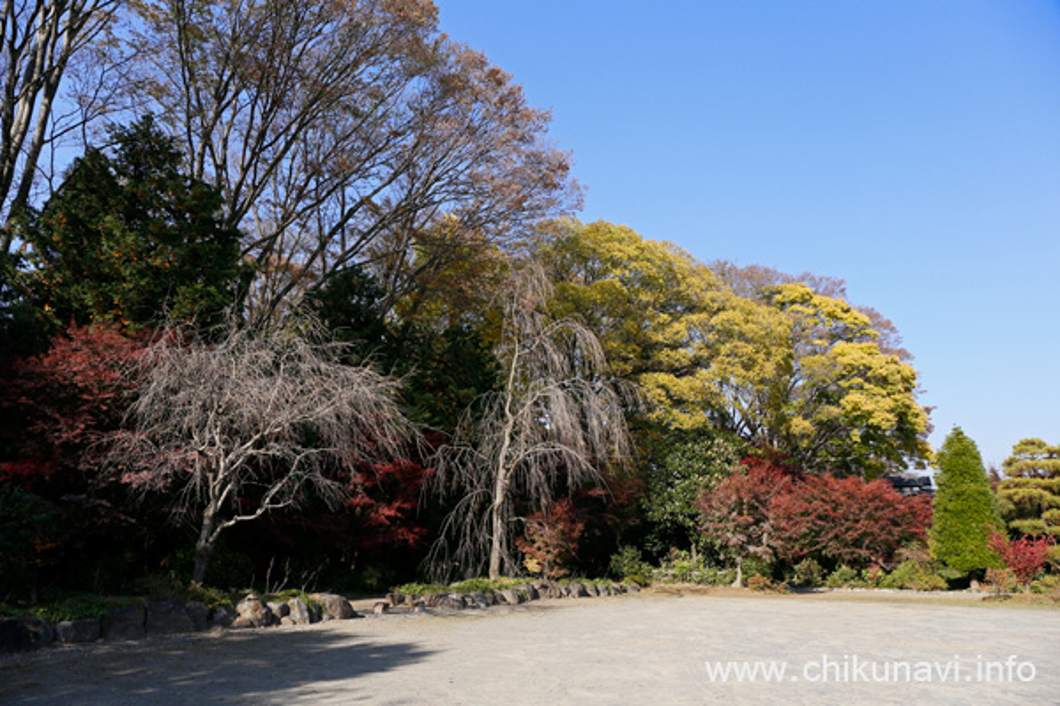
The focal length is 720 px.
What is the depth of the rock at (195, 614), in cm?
794.1
